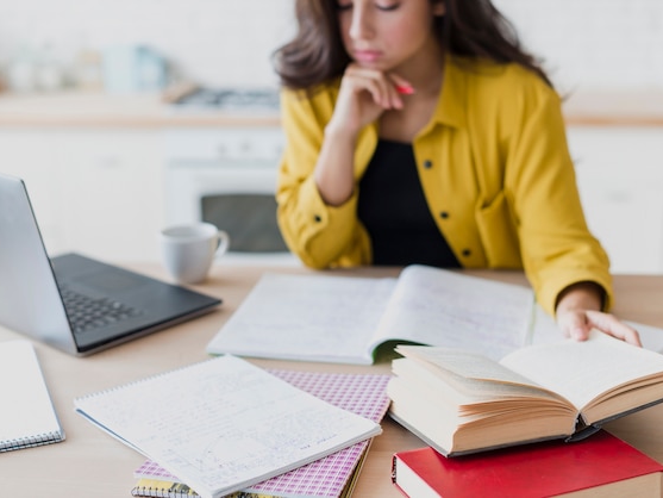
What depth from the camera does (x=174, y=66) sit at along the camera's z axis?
353 cm

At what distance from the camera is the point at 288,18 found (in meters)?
3.42

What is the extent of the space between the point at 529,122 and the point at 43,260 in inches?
37.4

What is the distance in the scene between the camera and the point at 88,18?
3.51 meters

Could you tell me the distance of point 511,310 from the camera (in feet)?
4.70

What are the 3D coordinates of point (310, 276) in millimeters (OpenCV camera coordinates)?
(-36, 47, 1612)

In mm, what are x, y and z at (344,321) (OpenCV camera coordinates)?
(19, 104, 1404)

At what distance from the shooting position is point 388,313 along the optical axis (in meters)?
1.36

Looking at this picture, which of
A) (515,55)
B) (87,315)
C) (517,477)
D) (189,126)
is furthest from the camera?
(189,126)

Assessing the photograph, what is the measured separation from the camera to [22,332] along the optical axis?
1.37 meters

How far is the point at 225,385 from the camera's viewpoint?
116cm

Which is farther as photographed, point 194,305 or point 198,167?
point 198,167

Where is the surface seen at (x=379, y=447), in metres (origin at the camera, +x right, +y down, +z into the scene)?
(0.05, 0.21, 1.04)

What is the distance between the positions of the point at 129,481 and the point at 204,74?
271cm

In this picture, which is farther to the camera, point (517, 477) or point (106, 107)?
point (106, 107)

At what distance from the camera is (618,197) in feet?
9.53

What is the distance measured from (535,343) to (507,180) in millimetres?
528

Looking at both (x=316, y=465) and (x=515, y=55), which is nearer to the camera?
(x=316, y=465)

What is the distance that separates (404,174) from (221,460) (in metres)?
0.99

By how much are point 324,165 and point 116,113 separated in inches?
56.5

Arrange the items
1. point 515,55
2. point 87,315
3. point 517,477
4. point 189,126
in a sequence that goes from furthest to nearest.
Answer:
point 189,126 > point 515,55 > point 87,315 > point 517,477

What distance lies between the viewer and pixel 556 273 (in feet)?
4.91

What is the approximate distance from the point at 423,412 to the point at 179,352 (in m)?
0.42
